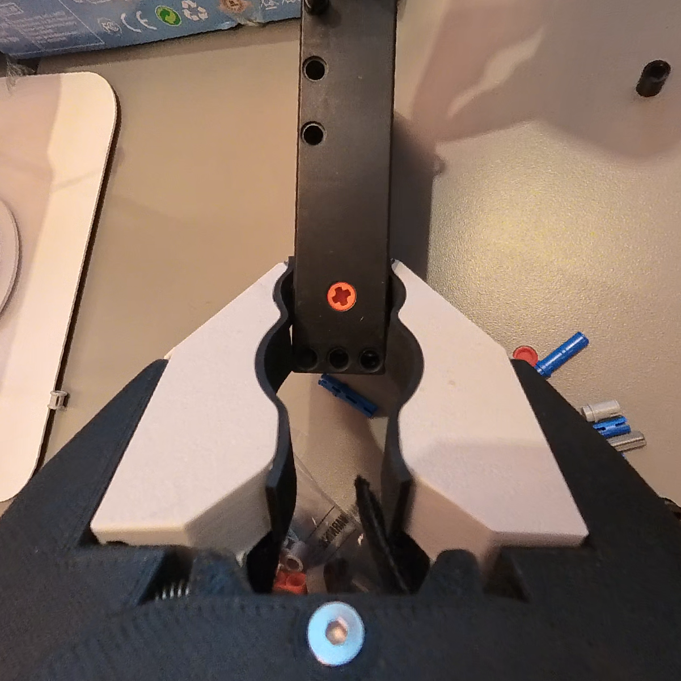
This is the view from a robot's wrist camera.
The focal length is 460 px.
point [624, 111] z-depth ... 14.7 centimetres
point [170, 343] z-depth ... 20.6 centimetres
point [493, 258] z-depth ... 15.9 centimetres
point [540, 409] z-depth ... 8.3 centimetres
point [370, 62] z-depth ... 11.0 centimetres
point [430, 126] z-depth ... 17.0 centimetres
